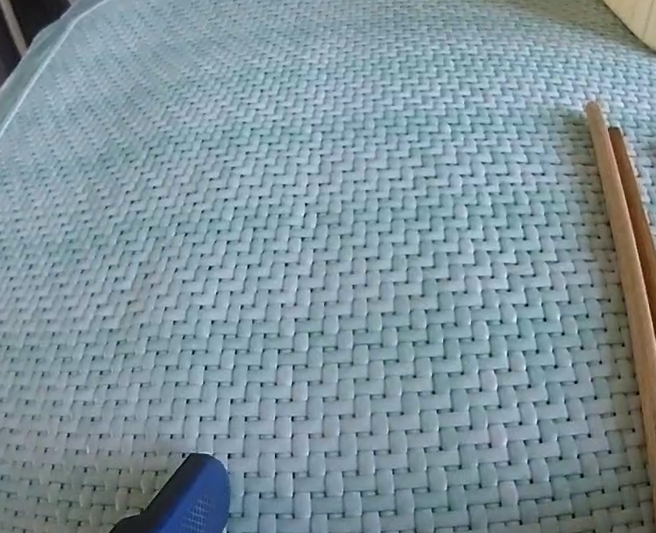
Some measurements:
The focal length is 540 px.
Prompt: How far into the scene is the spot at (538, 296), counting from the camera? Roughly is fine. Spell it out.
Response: fourteen centimetres

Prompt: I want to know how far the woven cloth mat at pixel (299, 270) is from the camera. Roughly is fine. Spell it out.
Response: sixteen centimetres

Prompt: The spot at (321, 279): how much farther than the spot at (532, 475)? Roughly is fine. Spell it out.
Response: five centimetres

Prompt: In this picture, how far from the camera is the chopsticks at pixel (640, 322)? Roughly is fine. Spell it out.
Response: thirteen centimetres

